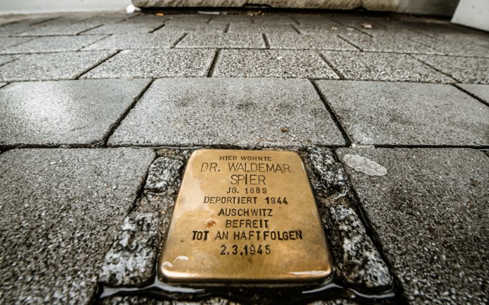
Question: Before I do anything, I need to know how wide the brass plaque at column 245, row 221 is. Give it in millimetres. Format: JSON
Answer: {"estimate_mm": 95}

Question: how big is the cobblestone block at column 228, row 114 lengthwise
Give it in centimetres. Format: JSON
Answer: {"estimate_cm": 20.9}

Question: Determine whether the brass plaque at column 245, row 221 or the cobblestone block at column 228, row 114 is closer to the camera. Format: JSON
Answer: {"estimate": "brass plaque"}

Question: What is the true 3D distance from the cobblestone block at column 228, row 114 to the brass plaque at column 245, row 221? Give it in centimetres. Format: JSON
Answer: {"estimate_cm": 13.4}

